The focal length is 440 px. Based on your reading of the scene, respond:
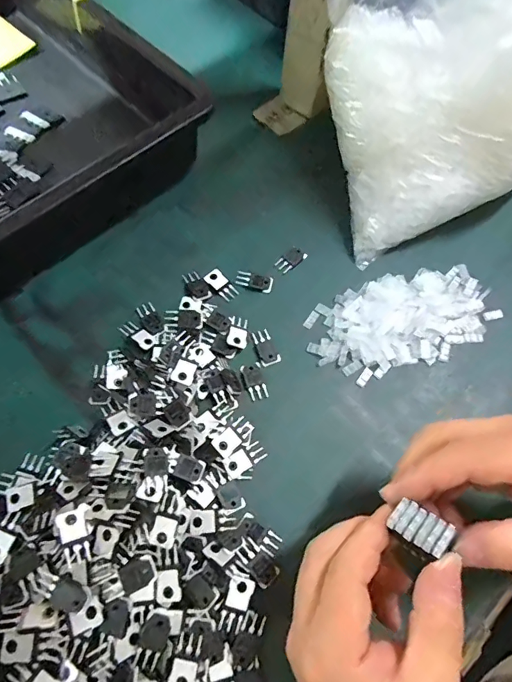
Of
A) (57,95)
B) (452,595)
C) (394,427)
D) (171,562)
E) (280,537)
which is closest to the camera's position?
(452,595)

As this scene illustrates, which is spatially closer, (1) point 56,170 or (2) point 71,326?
(2) point 71,326

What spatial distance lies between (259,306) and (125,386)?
0.13 m

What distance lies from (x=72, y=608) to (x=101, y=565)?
0.080ft

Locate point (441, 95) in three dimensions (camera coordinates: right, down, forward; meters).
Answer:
(0.142, -0.187, 0.339)

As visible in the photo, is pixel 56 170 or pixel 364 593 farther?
pixel 56 170

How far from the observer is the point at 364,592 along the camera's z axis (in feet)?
0.70

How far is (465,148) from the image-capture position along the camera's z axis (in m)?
0.36

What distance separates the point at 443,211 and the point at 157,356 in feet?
0.88

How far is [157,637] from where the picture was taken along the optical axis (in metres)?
0.26

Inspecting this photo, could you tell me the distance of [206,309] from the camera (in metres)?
0.37

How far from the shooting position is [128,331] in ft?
1.17

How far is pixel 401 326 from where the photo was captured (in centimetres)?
36.8

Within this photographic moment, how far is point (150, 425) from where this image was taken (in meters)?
0.30

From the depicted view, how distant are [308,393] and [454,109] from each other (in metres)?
0.24

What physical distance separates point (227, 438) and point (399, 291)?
194mm

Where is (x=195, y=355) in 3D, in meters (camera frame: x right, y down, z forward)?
(-0.048, 0.012, 0.352)

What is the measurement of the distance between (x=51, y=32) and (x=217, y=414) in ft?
1.56

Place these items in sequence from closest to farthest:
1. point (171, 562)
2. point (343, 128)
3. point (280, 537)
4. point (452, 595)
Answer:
point (452, 595) < point (171, 562) < point (280, 537) < point (343, 128)

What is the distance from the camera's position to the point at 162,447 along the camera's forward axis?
0.976 ft

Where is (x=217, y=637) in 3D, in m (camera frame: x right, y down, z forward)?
(-0.023, 0.178, 0.266)

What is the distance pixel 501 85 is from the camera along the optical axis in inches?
12.42

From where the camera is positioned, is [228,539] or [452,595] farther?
[228,539]
